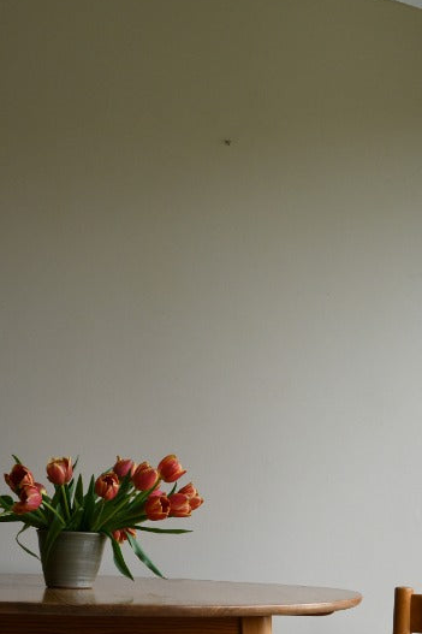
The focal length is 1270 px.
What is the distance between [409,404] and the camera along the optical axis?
3317 mm

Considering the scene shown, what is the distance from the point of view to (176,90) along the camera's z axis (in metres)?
3.39

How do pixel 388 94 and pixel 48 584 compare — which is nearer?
pixel 48 584

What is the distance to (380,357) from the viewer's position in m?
3.33

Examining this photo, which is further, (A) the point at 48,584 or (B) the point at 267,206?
(B) the point at 267,206

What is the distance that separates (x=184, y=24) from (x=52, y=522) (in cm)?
149

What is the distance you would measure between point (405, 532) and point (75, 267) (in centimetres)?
109

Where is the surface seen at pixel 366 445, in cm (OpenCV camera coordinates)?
(40, 33, 328)

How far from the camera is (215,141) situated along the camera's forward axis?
11.1 ft

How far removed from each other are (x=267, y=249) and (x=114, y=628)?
1.31m

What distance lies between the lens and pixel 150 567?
2.58 m

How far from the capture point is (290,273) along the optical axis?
3337 mm

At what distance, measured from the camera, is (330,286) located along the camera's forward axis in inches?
132

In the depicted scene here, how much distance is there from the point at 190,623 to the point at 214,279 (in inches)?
46.5

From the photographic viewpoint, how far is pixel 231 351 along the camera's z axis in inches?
129

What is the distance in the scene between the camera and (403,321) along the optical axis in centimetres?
336

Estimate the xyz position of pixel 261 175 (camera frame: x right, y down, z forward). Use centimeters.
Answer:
(13, -37, 337)

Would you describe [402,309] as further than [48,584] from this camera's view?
Yes

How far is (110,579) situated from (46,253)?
2.87 ft

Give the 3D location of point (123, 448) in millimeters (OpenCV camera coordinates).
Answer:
(-222, 331, 3189)

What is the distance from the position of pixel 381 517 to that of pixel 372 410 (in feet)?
0.91
